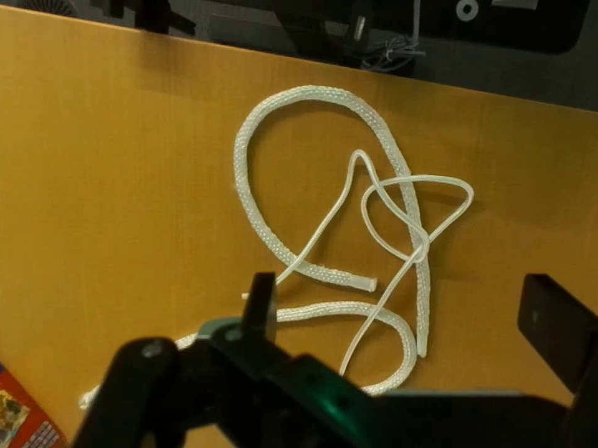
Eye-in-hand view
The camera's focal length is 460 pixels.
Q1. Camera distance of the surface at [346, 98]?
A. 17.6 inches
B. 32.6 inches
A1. A

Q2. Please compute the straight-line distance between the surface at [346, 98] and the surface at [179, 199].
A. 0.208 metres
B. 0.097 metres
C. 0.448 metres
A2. A

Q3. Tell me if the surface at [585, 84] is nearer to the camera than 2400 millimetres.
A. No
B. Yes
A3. B

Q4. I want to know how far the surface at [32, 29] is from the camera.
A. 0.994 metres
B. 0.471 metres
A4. B

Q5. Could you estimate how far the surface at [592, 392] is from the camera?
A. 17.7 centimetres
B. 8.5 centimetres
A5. B

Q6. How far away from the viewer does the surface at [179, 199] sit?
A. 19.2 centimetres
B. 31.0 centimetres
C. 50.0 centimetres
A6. C

